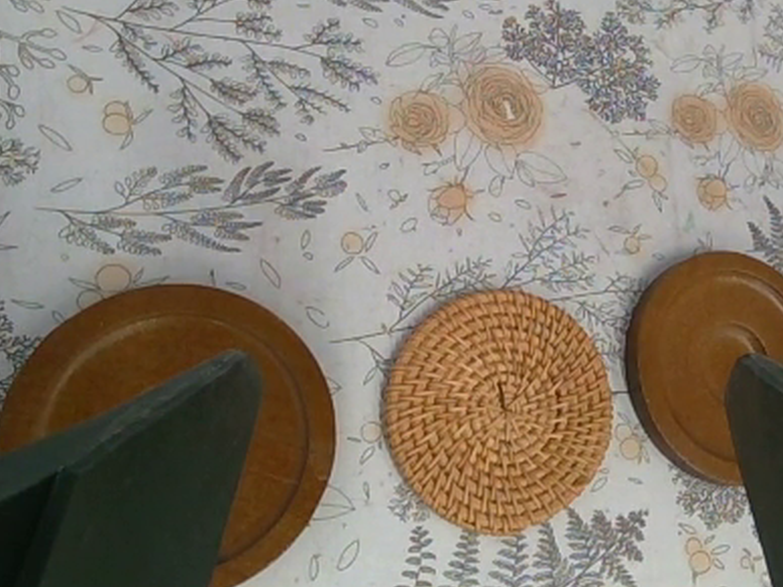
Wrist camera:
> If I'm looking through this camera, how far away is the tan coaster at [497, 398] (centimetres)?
~32 centimeters.
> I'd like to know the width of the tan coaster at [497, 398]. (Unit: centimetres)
~10 centimeters.
